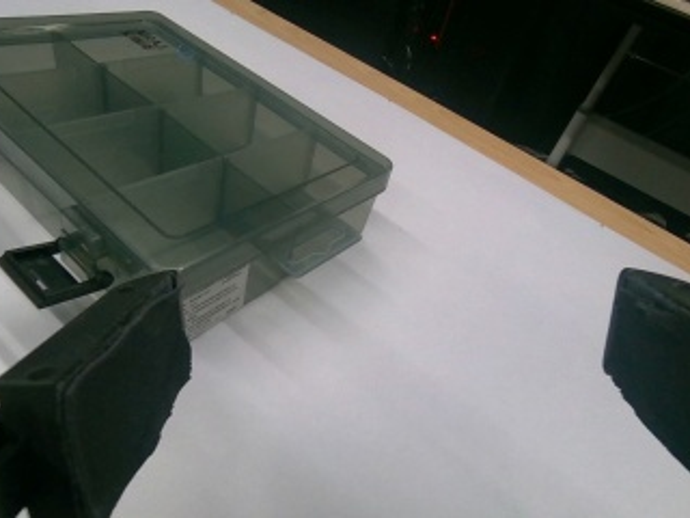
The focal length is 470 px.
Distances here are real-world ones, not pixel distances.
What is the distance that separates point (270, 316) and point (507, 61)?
1.672 meters

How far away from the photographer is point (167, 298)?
8.0cm

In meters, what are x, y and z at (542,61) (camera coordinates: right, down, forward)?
(0.689, -0.688, 1.613)

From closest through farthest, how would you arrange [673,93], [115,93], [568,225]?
[115,93]
[568,225]
[673,93]

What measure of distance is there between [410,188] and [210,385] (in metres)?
0.192

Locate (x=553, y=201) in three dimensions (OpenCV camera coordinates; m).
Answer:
(0.158, -0.043, 0.351)

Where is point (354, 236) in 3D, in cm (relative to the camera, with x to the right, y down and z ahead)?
(0.4, -1.0, 20.5)

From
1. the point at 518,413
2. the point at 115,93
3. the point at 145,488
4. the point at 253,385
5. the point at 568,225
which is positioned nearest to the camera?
the point at 145,488

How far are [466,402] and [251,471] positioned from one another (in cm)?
9.4

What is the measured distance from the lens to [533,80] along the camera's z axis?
1658mm

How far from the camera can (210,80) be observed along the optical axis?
29.1 cm

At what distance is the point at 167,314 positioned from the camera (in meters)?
0.080

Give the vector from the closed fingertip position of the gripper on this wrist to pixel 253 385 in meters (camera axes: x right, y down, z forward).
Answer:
(-0.046, 0.042, 0.068)

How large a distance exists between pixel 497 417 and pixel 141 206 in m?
0.169

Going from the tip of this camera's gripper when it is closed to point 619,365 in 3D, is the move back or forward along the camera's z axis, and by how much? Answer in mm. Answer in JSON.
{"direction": "back", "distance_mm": 27}

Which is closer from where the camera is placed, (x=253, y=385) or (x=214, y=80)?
(x=253, y=385)

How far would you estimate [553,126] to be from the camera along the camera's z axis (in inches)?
64.05

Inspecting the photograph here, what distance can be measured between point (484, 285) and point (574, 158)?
1671 millimetres

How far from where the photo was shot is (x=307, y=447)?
0.167m

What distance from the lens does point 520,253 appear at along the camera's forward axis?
0.291 m

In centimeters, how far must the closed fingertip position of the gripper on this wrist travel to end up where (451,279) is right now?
15.1

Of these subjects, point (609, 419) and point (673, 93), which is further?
point (673, 93)

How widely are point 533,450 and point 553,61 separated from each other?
1728 millimetres

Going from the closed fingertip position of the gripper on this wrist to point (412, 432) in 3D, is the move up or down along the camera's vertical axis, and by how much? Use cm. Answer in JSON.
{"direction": "down", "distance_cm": 6.1}

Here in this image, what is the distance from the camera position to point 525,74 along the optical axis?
163.3cm

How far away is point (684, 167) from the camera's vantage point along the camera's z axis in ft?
4.753
